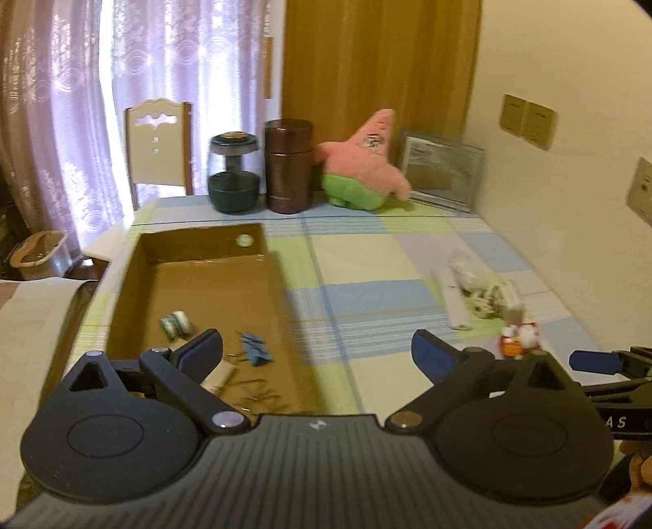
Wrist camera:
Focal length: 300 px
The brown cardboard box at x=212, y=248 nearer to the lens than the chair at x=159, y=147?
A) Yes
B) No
A
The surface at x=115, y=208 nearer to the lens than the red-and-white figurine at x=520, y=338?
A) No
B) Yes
A
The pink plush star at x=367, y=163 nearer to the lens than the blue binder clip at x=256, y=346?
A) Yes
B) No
B
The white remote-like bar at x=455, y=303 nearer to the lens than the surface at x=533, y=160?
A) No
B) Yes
B
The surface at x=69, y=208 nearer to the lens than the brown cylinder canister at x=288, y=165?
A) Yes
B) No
B
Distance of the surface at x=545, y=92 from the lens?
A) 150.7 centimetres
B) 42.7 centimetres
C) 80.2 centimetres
B
